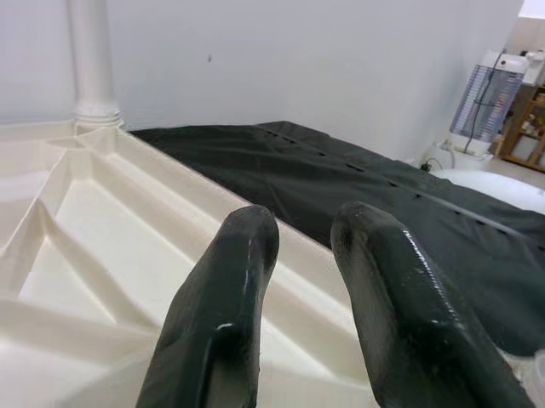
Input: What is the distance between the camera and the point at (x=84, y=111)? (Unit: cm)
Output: about 36.7 centimeters
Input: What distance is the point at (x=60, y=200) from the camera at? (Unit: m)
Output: about 0.256 meters
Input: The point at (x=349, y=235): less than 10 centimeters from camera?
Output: yes
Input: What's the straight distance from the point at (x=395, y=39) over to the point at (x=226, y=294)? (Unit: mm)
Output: about 902 millimeters
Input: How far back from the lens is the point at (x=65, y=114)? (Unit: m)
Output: about 0.386 meters
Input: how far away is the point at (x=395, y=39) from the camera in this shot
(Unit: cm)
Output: about 81.0 centimeters
